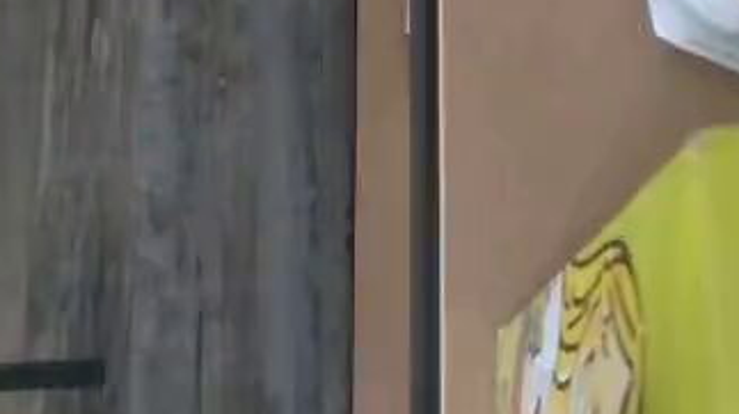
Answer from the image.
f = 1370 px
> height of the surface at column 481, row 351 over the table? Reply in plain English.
The surface at column 481, row 351 is 0mm above the table.
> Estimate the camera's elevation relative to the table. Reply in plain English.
The camera is 282mm above the table.
